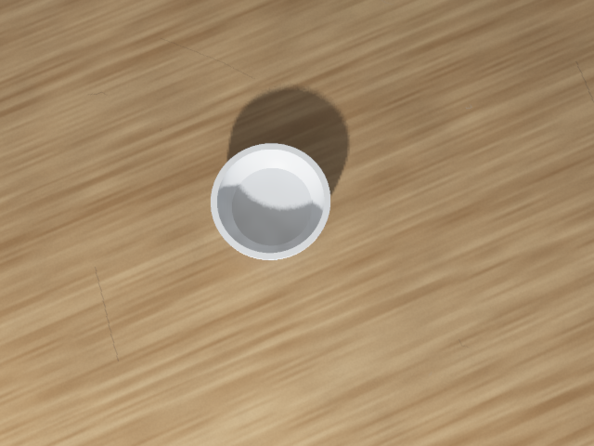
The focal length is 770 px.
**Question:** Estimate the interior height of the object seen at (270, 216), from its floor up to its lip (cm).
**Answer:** 1 centimeter

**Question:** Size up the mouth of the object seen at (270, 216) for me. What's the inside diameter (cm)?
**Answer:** 4 centimeters

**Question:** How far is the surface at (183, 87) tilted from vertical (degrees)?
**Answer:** 90 deg

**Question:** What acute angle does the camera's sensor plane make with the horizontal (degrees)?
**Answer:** 14 deg

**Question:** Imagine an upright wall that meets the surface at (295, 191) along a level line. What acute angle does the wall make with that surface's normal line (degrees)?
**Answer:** 0 deg

